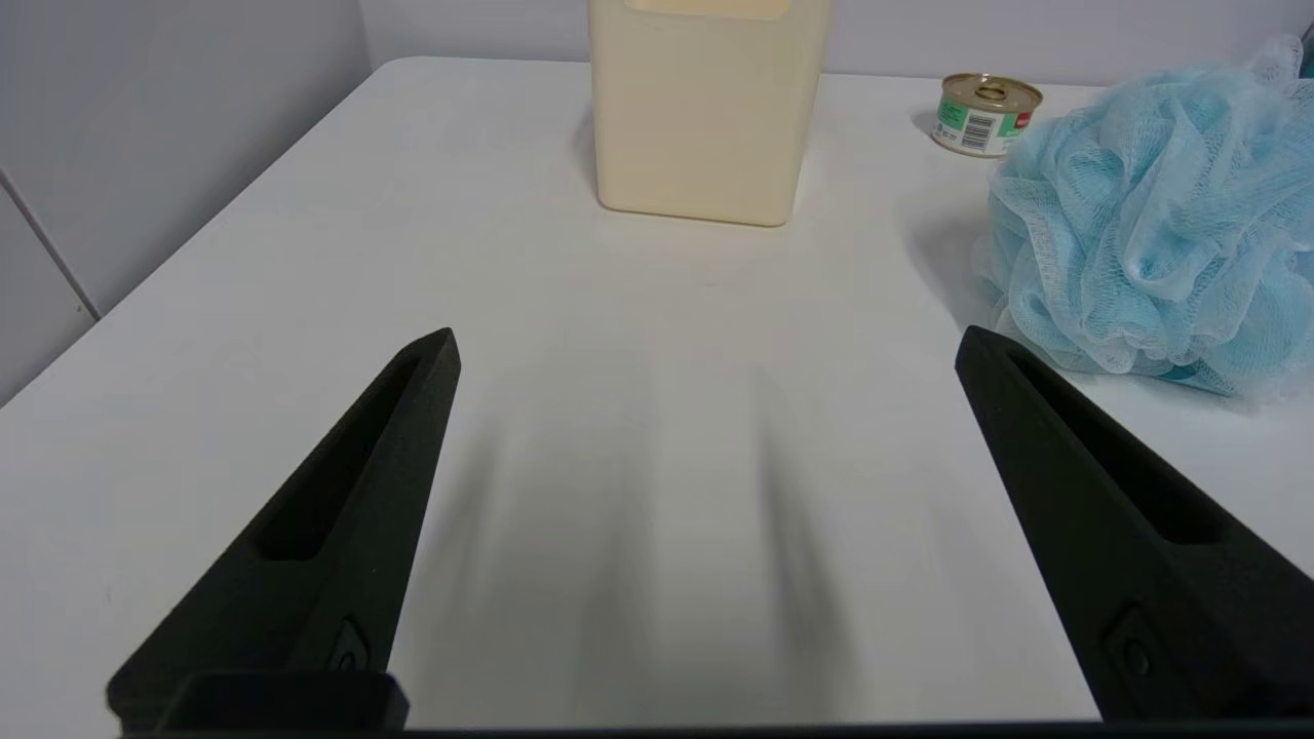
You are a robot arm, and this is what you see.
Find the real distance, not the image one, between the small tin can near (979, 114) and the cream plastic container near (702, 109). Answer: 0.227 m
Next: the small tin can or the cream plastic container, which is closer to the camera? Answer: the cream plastic container
